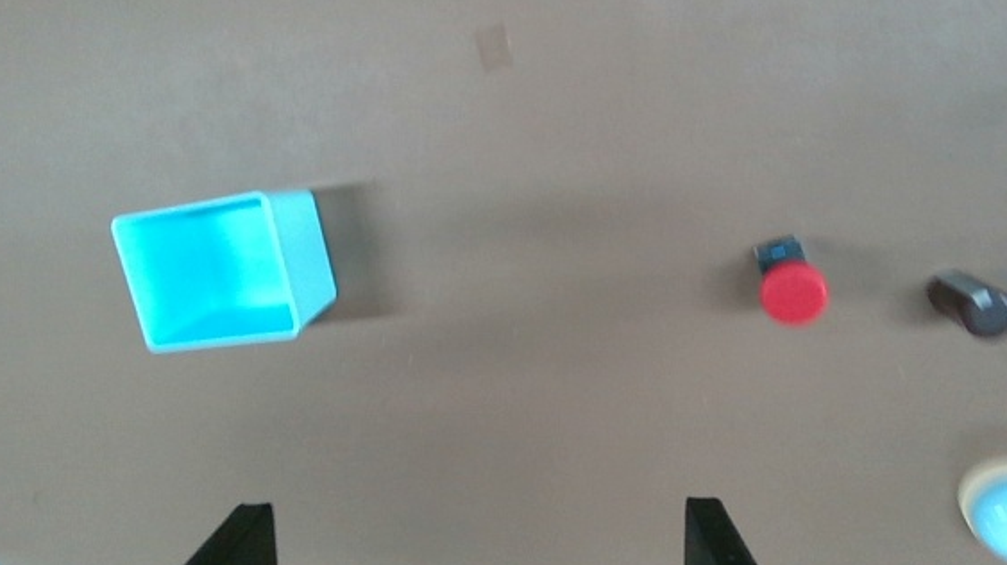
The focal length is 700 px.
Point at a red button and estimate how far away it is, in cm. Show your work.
Position in the image: (795, 290)
Edges: (761, 292), (827, 292)
Apparent size = 827 − 761 = 66 px
Actual size ≈ 3.7 cm
Depth = focal length × actual size / apparent size = 700 × 3.7 / 66 = 39.2 cm
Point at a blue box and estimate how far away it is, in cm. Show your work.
Position in the image: (233, 269)
Edges: (131, 290), (328, 255)
Apparent size = √((328 − 131)² + (290 − 255)²) = 200 px
Actual size ≈ 15.7 cm
Depth = focal length × actual size / apparent size = 700 × 15.7 / 200 = 55.0 cm
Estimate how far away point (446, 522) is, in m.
0.599
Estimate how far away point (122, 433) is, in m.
0.674
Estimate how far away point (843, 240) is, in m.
0.462
